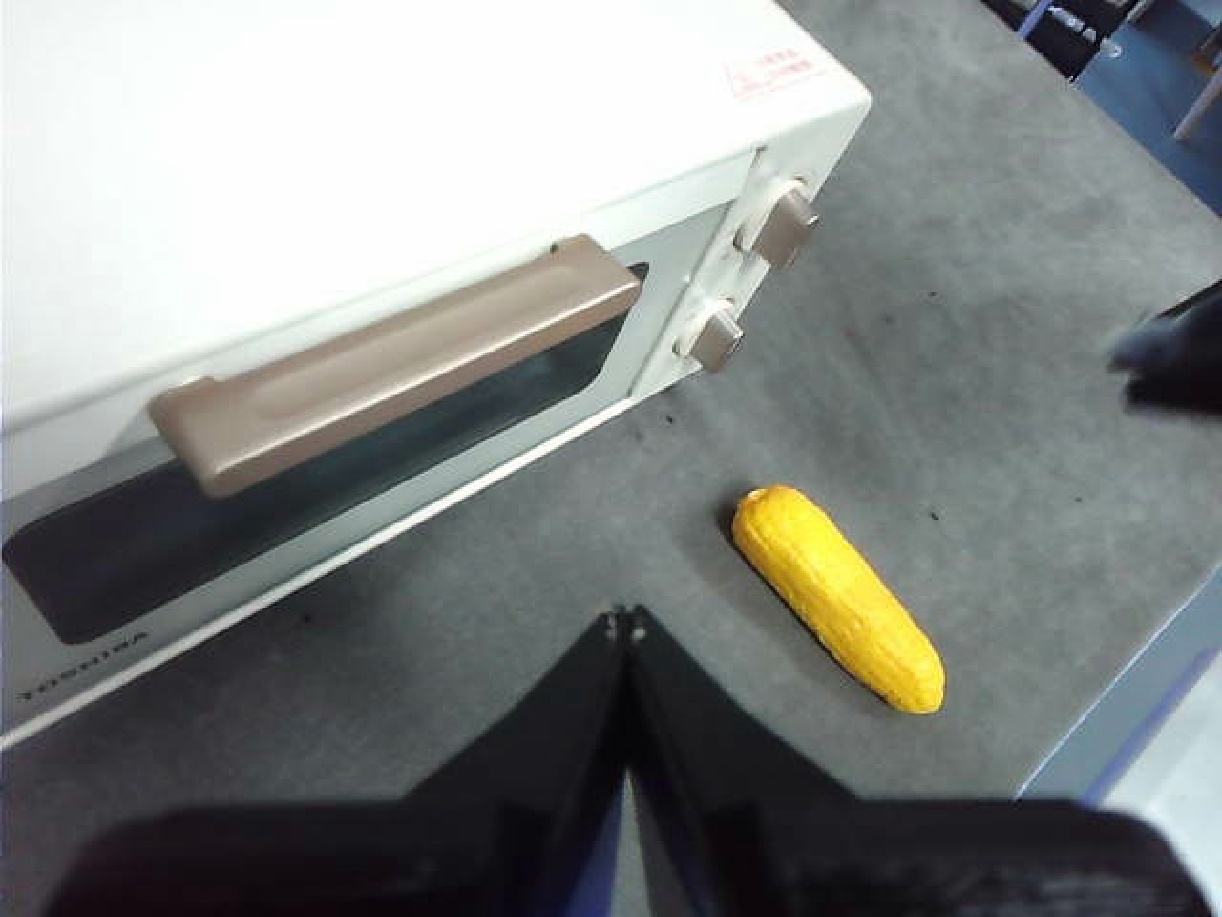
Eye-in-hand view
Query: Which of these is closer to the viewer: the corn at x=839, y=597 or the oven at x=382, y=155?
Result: oven
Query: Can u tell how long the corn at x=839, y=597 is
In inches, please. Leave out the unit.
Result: 5.6
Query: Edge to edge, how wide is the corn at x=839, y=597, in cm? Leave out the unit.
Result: 4.5
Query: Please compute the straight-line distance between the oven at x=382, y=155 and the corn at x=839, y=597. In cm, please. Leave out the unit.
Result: 29.6
